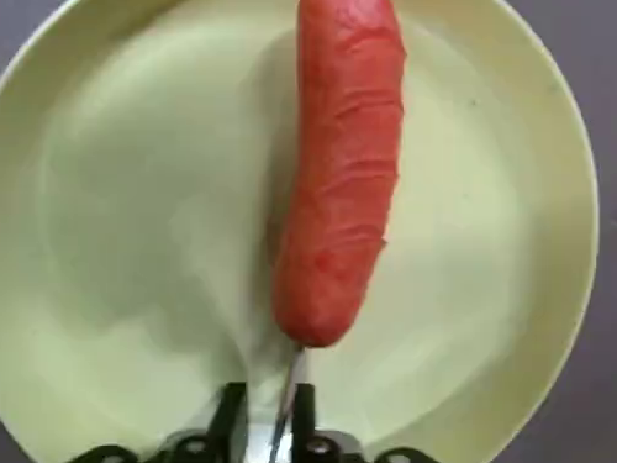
Q1. What's the camera's distance to the spot at pixel (99, 183)?
A1. Approx. 13.3cm

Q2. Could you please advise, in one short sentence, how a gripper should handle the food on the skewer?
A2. Hold it by the thin skewer and keep it steady so the food doesn't slip off.

Q3. How far into the scene is the sausage near (344, 154), counting from the camera?
A3. Approx. 11.6cm

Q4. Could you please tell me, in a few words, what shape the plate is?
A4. Round, with a raised rim.

Q5. How far does the spot at pixel (400, 222) lie from the point of view of this shot?
A5. Approx. 15.5cm

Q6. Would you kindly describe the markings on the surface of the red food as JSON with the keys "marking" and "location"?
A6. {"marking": "a row of slanted cuts", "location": "along the right side"}

